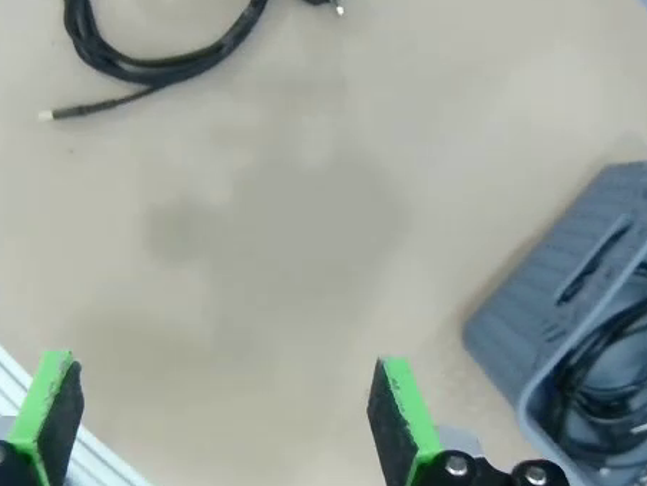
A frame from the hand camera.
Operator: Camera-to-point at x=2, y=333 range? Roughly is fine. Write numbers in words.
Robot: Three hundred fifty-seven millimetres
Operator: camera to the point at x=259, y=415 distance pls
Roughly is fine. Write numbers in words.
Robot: Three hundred eighty-six millimetres
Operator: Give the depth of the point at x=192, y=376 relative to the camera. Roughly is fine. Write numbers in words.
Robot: Three hundred seventy-six millimetres
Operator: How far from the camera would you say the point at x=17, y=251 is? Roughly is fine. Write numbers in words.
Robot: Three hundred forty-eight millimetres
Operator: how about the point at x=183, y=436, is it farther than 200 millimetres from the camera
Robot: Yes
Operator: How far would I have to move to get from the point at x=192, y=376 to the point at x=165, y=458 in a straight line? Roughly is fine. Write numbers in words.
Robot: Eighty millimetres
